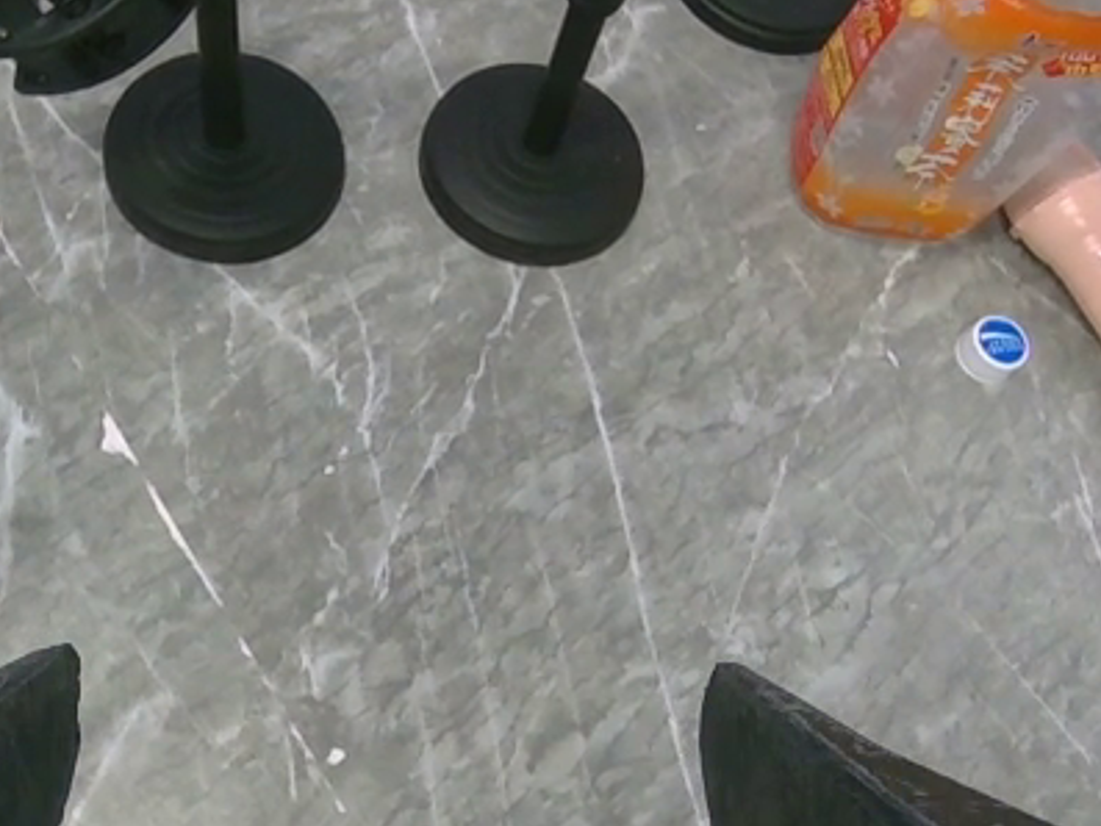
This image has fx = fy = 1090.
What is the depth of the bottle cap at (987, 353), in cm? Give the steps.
True size ≈ 3.3 cm
Edge pixels: (963, 369), (1021, 331)
Size in pixels = √((1021 - 963)² + (369 - 331)²) = 69 px
Depth = focal length × true size / size in pixels = 1090 × 3.3 / 69 = 52.1 cm
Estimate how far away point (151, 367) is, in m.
0.47
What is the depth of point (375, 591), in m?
0.45
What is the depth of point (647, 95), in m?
0.56
